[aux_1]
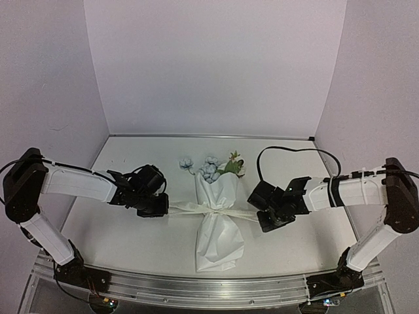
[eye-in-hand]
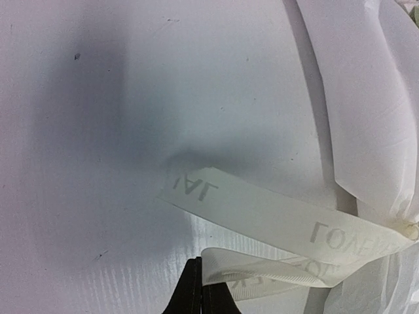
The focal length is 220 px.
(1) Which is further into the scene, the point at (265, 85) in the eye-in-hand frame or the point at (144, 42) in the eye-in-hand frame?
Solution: point at (265, 85) in the eye-in-hand frame
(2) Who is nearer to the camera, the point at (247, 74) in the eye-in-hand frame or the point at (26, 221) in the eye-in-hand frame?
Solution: point at (26, 221) in the eye-in-hand frame
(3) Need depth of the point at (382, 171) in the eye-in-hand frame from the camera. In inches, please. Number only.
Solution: 4.2
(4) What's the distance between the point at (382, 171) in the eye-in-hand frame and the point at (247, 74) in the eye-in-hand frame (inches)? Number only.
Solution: 4.2
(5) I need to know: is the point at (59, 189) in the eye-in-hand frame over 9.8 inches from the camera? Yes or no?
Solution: No
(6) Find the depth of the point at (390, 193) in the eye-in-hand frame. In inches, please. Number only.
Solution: 4.0
